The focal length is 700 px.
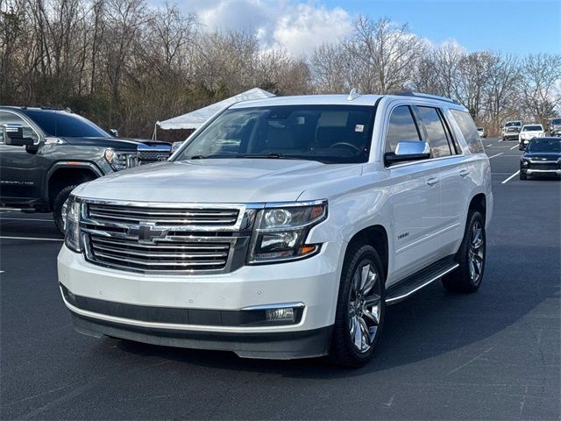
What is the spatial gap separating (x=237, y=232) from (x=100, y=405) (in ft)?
4.35

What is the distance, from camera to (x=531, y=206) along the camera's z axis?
674 inches

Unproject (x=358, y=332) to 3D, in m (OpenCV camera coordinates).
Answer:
(0.54, 0.84, 4.77)

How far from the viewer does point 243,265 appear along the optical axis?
13.5 feet

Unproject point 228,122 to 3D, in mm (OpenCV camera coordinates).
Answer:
(-472, -796, 6285)

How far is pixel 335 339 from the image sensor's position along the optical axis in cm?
451

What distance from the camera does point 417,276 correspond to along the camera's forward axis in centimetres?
600

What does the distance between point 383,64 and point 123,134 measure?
29.1 metres

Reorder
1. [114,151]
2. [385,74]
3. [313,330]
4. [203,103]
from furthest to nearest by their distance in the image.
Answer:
1. [385,74]
2. [203,103]
3. [114,151]
4. [313,330]

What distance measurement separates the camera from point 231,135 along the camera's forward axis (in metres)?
6.10

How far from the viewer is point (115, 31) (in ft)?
128

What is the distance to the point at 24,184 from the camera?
1099cm

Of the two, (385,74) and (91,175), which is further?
(385,74)

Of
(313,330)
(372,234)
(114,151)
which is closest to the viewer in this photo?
(313,330)

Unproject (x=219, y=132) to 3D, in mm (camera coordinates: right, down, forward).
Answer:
(-547, -705, 6246)

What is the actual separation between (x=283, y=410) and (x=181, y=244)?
116 centimetres

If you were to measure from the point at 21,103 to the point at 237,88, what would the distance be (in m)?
19.7

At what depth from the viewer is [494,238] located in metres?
11.4

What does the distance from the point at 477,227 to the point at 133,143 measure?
567 cm

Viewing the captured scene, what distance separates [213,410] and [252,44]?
5115 centimetres

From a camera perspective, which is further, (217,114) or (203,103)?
(203,103)

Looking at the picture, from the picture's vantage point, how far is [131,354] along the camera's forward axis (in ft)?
16.8

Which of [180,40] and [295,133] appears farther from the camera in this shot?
[180,40]
